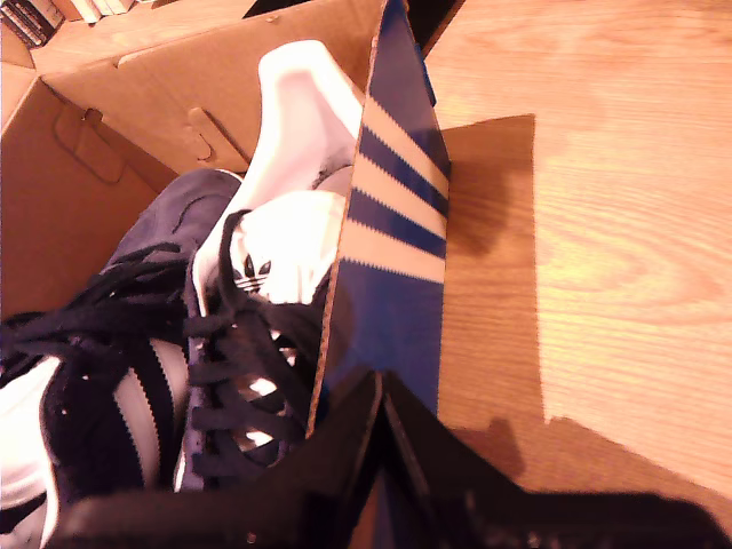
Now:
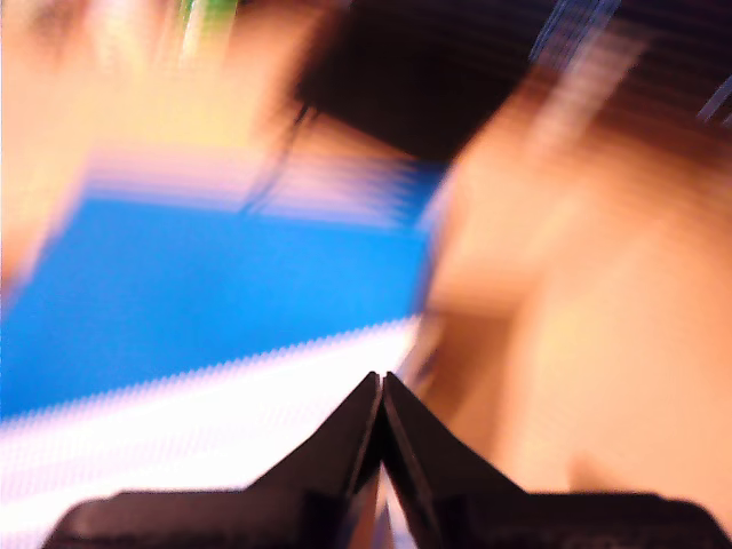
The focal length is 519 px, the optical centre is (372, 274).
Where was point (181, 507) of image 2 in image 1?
on the gripper
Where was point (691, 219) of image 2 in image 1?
out of view
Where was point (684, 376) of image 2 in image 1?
out of view
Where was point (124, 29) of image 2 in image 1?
out of view
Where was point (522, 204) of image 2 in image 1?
out of view
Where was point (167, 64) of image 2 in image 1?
out of view
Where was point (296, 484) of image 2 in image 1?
on the gripper
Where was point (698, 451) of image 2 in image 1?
out of view
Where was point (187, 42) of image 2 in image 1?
out of view
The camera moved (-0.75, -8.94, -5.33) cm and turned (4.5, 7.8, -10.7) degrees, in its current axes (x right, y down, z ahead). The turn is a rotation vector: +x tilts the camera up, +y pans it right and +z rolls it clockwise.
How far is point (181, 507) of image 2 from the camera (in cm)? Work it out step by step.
Match in image 1: it moves with the camera, so can't triangulate
Depth ≈ 5.5 cm
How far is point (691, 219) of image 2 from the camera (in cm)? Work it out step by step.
Match in image 1: out of view, so can't triangulate
Depth ≈ 39.3 cm
